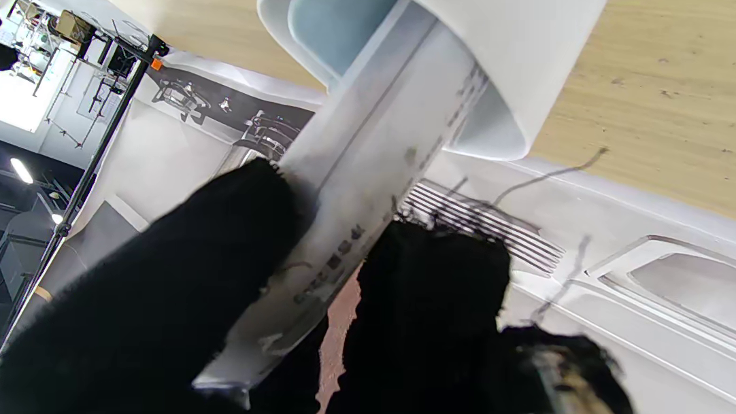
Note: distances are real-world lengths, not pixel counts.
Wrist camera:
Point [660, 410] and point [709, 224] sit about 0.178 m from each other.
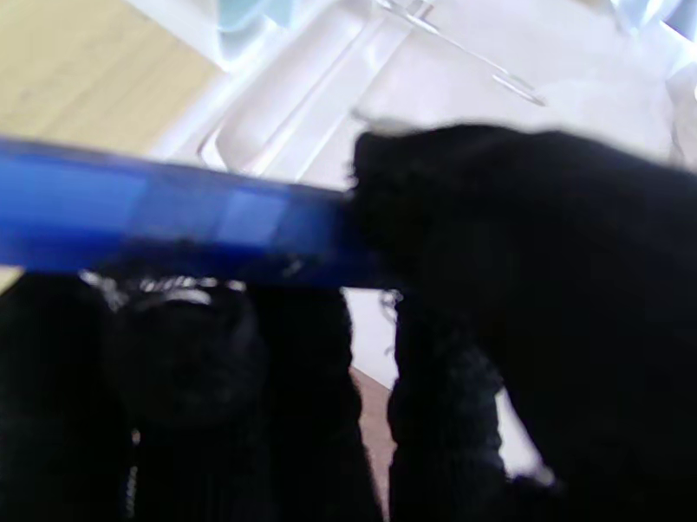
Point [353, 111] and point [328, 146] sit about 0.075 m from each other.
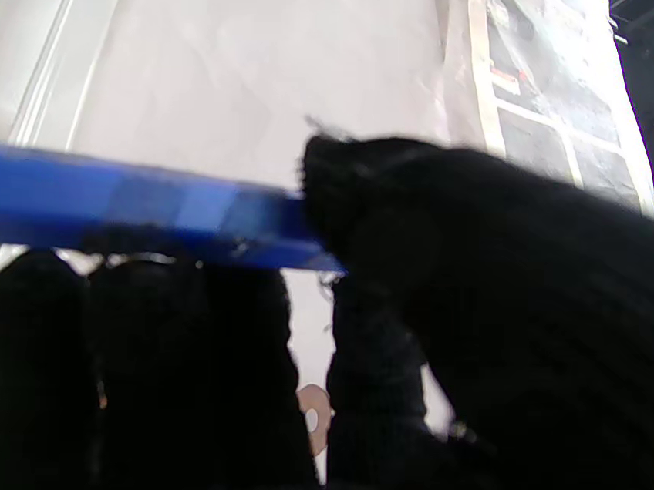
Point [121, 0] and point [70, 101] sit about 0.183 m from each other.
